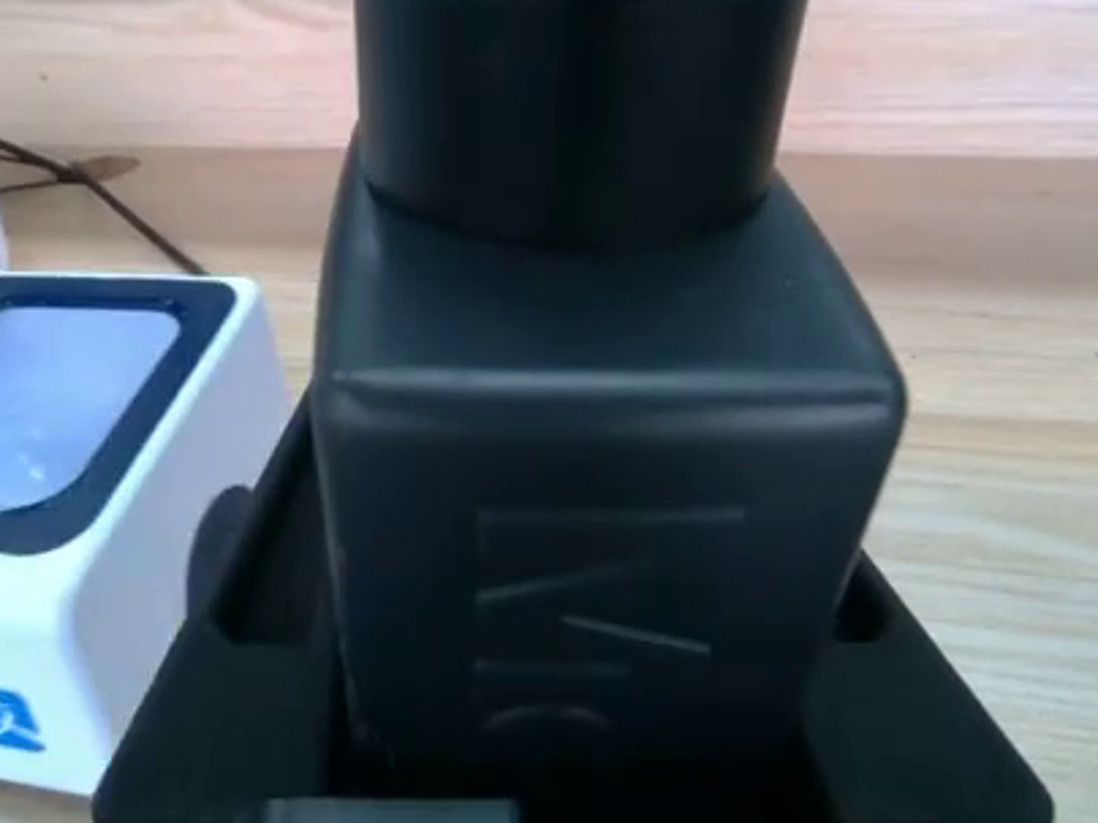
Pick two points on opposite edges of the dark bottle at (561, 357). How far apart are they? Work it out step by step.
True size ≈ 3.7 cm
Edges: (316, 357), (890, 357)
Size in the image = 890 - 316 = 574 px
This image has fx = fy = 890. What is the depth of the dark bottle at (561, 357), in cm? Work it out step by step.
Distance = focal length * true size / size in the image = 890 * 3.7 / 574 = 5.7 cm
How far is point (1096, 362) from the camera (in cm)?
28.4
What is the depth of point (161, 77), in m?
0.537
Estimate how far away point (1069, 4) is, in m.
0.381
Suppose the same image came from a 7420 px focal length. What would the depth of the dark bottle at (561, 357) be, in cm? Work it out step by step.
Distance = focal length * true size / size in the image = 7420 * 3.7 / 574 = 47.8 cm
